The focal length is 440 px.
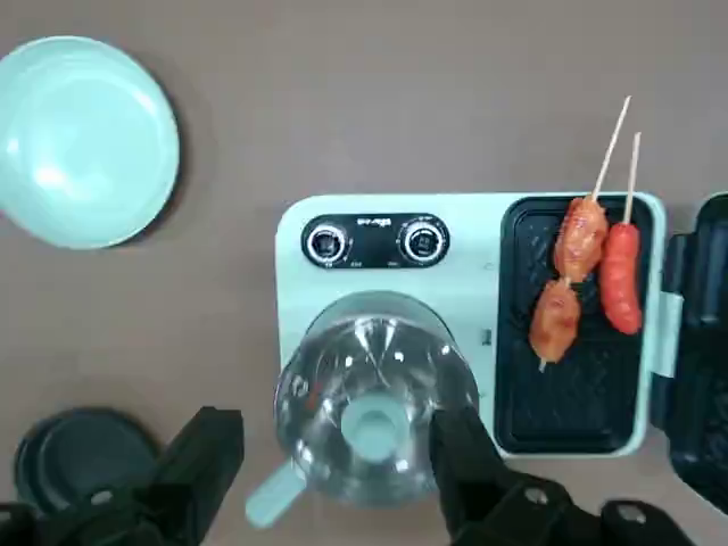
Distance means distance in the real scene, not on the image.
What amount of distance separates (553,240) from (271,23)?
0.335 metres

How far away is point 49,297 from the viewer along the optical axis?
18.37 inches

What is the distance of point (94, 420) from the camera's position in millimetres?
476

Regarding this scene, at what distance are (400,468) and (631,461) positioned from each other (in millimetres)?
307

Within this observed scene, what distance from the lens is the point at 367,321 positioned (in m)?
0.320

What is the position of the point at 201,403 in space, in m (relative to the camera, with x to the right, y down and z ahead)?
(-0.182, 0.138, 0.483)

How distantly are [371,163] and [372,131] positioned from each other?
0.031m

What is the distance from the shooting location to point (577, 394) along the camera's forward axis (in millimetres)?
421

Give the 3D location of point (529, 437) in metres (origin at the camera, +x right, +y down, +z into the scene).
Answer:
(0.159, 0.157, 0.430)

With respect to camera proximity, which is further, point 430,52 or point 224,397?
point 224,397

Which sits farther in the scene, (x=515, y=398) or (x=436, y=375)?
(x=515, y=398)

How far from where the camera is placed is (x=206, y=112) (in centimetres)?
43.2

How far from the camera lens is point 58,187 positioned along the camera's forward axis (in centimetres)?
44.3

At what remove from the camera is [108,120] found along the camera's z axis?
43.1cm

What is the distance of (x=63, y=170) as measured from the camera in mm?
440

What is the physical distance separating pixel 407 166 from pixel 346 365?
21.7cm

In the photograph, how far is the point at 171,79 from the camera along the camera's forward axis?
42.7cm

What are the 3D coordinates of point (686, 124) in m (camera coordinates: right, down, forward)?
(0.307, -0.148, 0.420)

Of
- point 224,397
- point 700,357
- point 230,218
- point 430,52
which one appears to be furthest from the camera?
point 224,397

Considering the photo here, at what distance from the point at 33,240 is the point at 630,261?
22.97 inches

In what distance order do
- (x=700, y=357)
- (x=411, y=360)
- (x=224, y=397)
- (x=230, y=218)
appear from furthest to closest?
1. (x=224, y=397)
2. (x=230, y=218)
3. (x=700, y=357)
4. (x=411, y=360)

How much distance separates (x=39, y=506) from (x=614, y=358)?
2.090 ft

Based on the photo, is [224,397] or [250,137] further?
[224,397]
